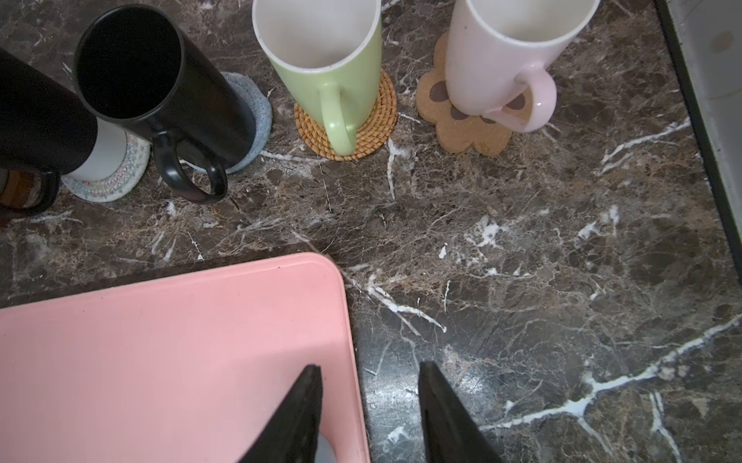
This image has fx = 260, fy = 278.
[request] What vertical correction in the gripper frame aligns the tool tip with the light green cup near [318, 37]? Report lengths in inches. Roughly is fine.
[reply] up by 5 in
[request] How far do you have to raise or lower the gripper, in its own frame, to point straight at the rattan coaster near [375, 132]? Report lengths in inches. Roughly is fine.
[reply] up by 2 in
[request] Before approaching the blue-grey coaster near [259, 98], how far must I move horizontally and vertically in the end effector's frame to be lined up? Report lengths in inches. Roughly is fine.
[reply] left by 5 in; up by 3 in
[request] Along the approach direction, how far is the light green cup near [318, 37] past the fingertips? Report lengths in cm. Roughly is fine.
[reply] approx. 20 cm
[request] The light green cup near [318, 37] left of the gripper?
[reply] yes
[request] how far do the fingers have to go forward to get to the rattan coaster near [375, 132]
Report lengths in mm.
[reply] approx. 212 mm
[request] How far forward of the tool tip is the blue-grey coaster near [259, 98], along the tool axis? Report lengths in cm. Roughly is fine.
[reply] approx. 24 cm
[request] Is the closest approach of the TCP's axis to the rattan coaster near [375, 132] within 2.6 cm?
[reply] no
